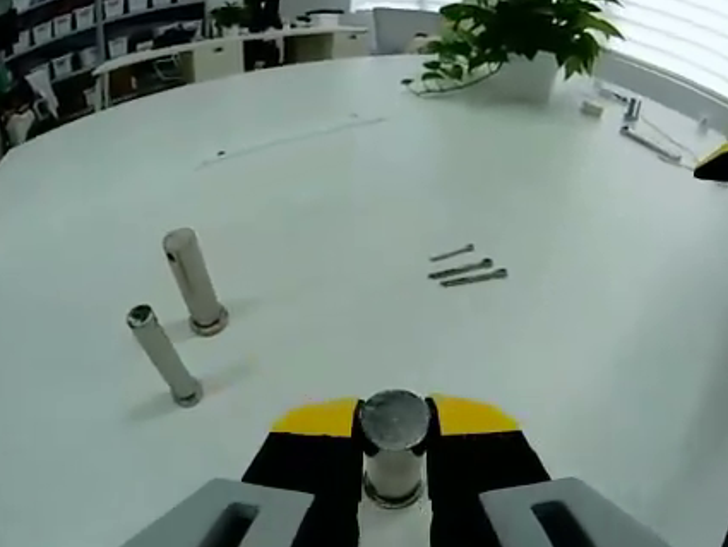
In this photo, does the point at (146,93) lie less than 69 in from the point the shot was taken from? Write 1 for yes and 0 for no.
0

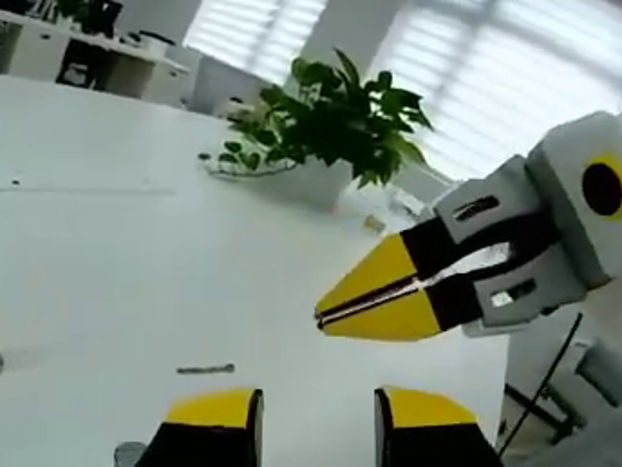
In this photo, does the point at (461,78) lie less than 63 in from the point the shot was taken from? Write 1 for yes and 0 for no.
0

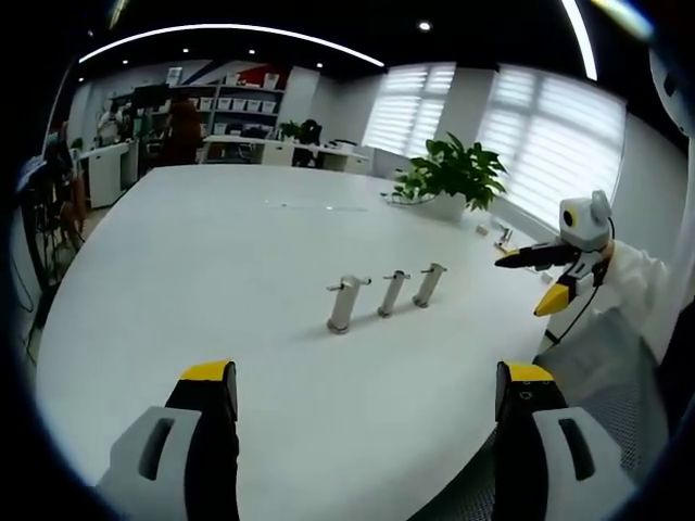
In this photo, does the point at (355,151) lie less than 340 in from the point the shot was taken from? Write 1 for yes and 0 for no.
1

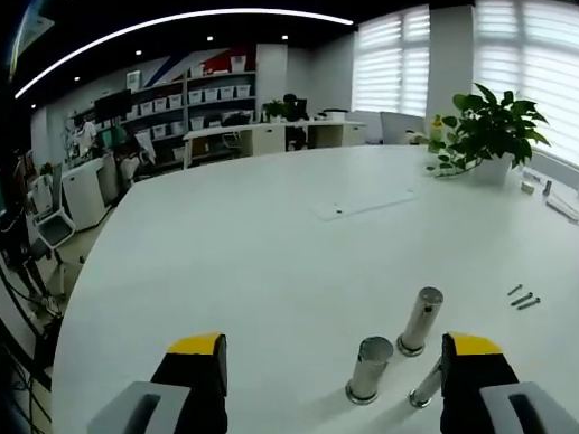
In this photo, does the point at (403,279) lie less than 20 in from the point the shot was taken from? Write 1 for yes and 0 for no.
1

